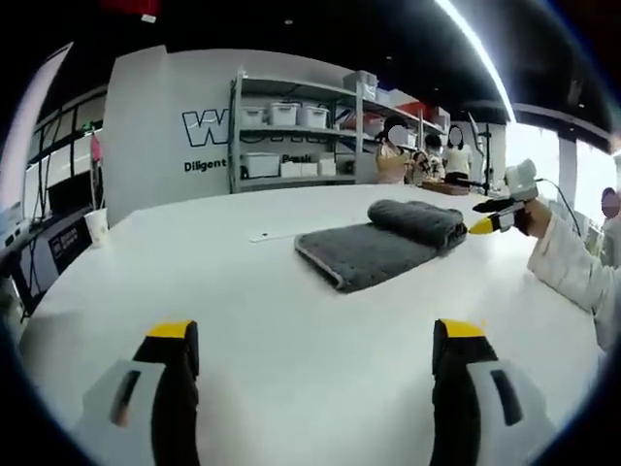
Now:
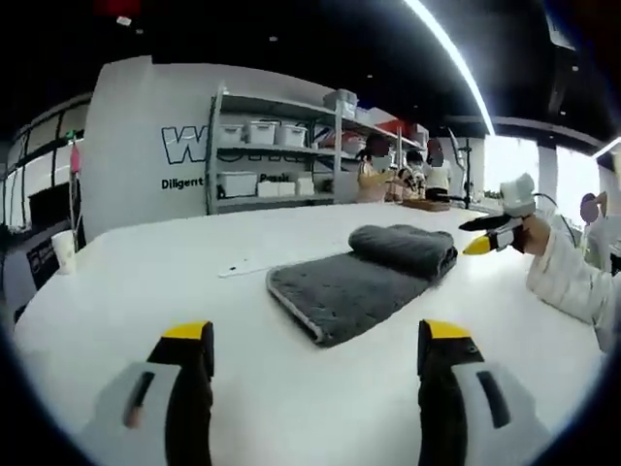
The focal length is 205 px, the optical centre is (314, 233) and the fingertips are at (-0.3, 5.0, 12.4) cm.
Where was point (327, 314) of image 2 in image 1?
[347, 267]
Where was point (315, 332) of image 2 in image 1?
[337, 278]
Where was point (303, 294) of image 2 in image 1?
[326, 252]
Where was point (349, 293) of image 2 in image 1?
[366, 254]
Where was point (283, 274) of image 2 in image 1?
[310, 237]
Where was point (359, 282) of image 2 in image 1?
[375, 246]
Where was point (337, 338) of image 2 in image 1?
[355, 285]
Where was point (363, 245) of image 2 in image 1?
[380, 216]
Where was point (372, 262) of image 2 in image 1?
[387, 231]
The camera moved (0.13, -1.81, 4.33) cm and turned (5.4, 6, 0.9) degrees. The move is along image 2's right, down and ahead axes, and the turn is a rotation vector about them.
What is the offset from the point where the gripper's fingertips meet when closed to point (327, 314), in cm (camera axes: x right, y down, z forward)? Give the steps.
Match in image 1: (347, 267)
Lens distortion: too large to triangulate
Depth by eye ≈ 19.1 cm
Right of the camera ≈ 1.4 cm
Down from the camera ≈ 8.0 cm
Offset = (right, down, depth) - fingertips = (1.4, 8.0, 19.1) - (-0.3, 5.0, 12.4) = (1.7, 3.0, 6.7) cm
If I closed now, would that point be between the fingertips? no
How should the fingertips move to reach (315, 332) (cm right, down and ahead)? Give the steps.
Match in image 1: (337, 278)
Lens distortion: too large to triangulate
Depth by eye ≈ 16.8 cm
Right of the camera ≈ 0.2 cm
Down from the camera ≈ 8.9 cm
Offset = (right, down, depth) - fingertips = (0.2, 8.9, 16.8) - (-0.3, 5.0, 12.4) = (0.5, 3.9, 4.4) cm
If I closed now, would that point be between the fingertips? no
